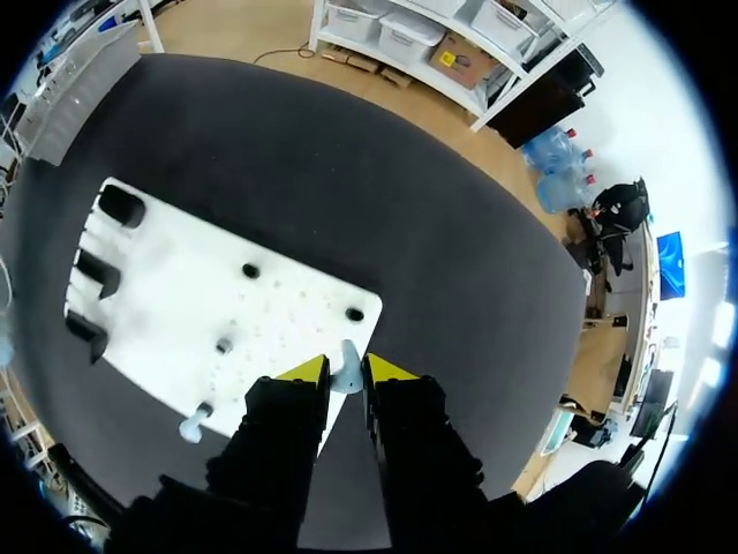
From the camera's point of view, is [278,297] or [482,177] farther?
[482,177]

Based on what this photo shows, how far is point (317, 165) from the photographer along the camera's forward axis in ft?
0.618

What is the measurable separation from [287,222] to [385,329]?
0.369 ft

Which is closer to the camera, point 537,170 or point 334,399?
point 334,399

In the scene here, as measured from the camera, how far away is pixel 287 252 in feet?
0.580

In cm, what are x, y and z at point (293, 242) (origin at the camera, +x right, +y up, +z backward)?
(-4.6, 2.0, -17.8)

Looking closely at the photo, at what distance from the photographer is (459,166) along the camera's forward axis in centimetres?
22.1

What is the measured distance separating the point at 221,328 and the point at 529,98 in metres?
1.690

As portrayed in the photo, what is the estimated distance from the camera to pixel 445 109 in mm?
1190

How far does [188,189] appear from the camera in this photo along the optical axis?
0.163 meters

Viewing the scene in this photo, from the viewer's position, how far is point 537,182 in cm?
129.4

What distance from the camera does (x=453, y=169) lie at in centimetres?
21.9

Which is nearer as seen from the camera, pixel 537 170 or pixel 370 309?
pixel 370 309

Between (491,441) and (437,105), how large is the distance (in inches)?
62.44

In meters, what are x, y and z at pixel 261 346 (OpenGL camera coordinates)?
(-0.067, -0.056, -0.161)

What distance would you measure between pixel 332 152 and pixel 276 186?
0.057 metres

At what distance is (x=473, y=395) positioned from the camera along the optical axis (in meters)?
0.201

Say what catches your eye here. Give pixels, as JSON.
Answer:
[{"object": "tiny earbud", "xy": [347, 372]}]
